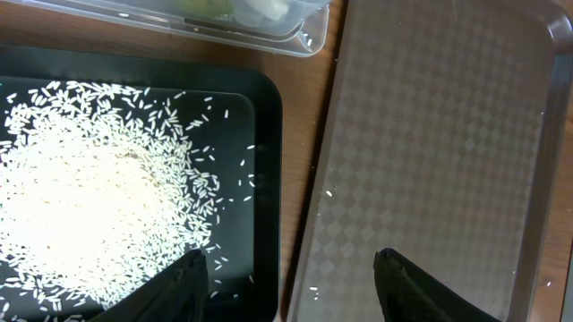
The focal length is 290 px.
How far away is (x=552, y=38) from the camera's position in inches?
13.53

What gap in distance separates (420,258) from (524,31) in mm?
284

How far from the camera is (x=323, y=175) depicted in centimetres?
25.6

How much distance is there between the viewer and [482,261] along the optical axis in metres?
0.324

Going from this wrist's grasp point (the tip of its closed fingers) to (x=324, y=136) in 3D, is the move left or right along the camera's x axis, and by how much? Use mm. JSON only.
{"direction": "right", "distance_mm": 32}

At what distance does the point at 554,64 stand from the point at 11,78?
1.721ft

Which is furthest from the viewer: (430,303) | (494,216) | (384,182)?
(494,216)

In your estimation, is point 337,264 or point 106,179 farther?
point 337,264

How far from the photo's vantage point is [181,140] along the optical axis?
0.216 m

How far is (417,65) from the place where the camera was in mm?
283

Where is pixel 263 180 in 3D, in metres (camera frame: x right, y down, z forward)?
(-0.020, 0.015, 0.230)

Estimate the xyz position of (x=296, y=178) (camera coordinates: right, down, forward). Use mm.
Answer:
(7, 14, 250)

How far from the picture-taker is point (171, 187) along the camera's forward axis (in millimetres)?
215

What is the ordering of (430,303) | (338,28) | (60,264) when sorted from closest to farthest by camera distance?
(430,303)
(60,264)
(338,28)

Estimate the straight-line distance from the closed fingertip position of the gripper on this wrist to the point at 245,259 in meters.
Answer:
0.152

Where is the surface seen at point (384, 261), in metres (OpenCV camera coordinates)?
(0.027, 0.029, 0.083)

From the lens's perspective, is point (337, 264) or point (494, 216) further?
point (494, 216)

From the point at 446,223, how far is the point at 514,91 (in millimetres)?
173

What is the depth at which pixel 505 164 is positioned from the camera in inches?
12.95

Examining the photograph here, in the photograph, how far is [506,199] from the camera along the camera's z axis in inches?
13.08

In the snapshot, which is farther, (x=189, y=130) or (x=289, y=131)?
(x=289, y=131)

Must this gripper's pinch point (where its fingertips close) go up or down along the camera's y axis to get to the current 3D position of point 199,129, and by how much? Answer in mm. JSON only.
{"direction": "up", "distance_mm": 58}

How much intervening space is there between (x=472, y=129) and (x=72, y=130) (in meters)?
0.362

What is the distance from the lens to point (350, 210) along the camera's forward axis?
0.266m

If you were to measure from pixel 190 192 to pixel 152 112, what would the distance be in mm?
65

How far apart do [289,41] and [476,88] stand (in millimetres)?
214

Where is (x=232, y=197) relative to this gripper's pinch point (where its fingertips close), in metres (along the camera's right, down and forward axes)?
(-0.043, -0.006, 0.135)
